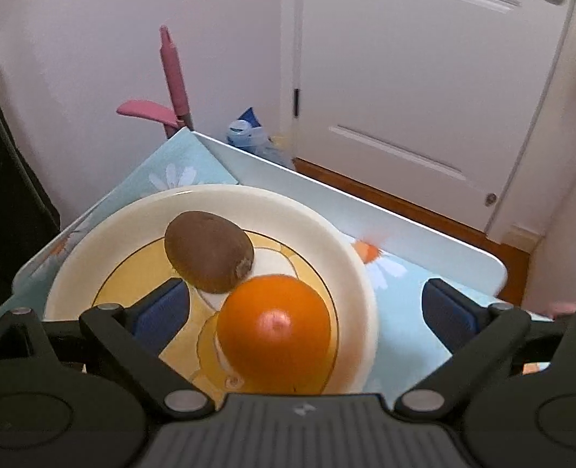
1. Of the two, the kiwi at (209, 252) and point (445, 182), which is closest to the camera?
the kiwi at (209, 252)
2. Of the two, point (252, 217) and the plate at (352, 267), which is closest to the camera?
the plate at (352, 267)
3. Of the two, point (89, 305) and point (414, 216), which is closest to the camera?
point (89, 305)
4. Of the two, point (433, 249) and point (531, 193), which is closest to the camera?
point (433, 249)
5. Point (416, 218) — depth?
1346 millimeters
